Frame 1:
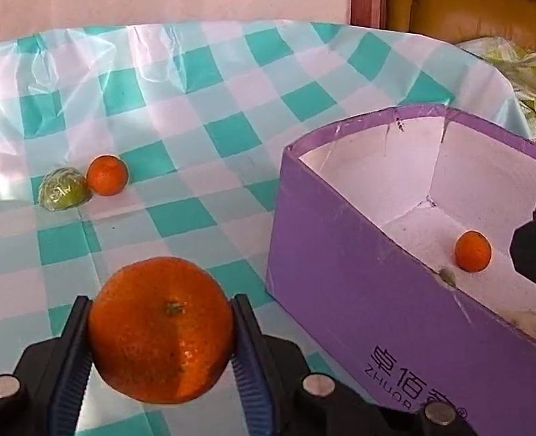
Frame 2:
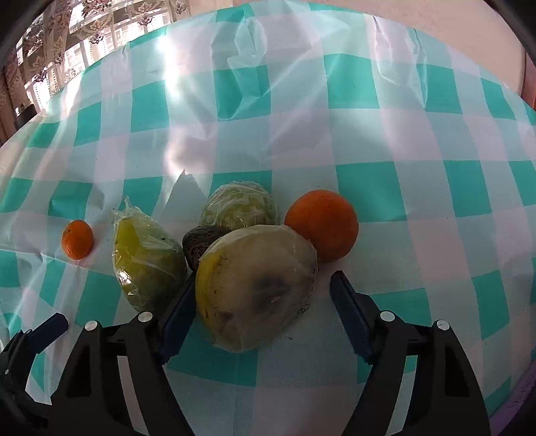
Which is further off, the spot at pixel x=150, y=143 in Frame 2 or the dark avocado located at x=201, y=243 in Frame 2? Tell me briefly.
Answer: My answer is the spot at pixel x=150, y=143 in Frame 2.
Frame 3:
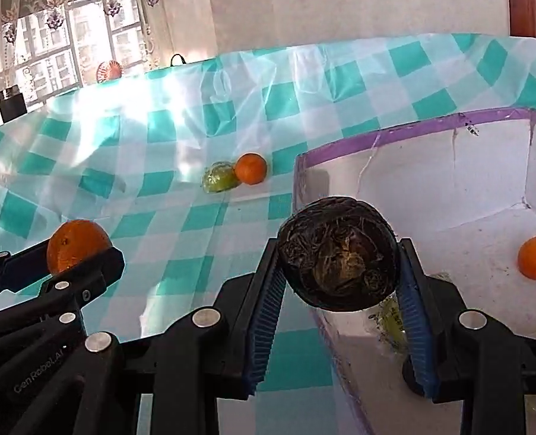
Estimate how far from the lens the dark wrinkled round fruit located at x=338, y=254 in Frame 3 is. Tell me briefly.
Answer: Somewhere near 0.105m.
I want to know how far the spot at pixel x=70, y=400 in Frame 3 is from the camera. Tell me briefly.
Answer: Its depth is about 0.062m.
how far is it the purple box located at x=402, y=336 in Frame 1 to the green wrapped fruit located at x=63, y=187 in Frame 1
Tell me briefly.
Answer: Best guess: 0.348m.
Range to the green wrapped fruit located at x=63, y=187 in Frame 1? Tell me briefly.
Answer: Its depth is about 0.389m.
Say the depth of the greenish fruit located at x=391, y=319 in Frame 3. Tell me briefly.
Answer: Depth: 0.233m.
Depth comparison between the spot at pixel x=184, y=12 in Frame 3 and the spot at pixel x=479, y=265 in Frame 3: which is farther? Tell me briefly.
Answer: The spot at pixel x=184, y=12 in Frame 3.
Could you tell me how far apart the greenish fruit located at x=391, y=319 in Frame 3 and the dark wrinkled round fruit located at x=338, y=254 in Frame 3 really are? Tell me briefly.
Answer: Around 0.154m.
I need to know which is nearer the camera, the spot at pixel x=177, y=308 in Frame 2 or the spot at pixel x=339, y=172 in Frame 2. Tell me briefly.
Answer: That's the spot at pixel x=177, y=308 in Frame 2.
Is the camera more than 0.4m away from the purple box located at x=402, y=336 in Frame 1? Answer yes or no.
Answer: No.
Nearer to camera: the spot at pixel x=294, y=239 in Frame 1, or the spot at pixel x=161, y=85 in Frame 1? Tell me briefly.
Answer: Closer: the spot at pixel x=294, y=239 in Frame 1
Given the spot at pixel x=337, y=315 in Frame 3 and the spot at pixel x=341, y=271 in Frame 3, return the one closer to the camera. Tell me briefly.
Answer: It's the spot at pixel x=341, y=271 in Frame 3.
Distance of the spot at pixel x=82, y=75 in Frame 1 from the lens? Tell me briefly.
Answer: Roughly 0.466m.
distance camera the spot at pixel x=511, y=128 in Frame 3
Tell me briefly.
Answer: Close to 0.287m.
